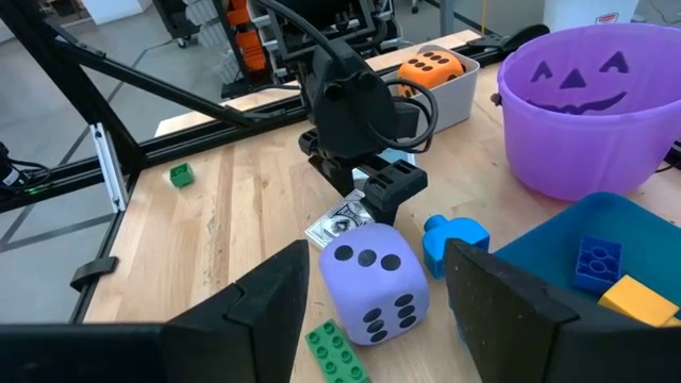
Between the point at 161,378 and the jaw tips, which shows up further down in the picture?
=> In the picture, the point at 161,378 appears further down.
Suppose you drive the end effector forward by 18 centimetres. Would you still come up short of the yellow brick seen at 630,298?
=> no
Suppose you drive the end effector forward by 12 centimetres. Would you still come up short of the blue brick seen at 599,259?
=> yes
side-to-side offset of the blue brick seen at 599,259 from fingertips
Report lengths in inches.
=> 8.7 inches right or so.
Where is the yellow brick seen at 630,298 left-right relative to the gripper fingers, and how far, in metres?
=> Probably 0.218 metres right.
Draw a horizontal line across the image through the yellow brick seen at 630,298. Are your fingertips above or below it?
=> The fingertips appear above the yellow brick seen at 630,298 in the image.
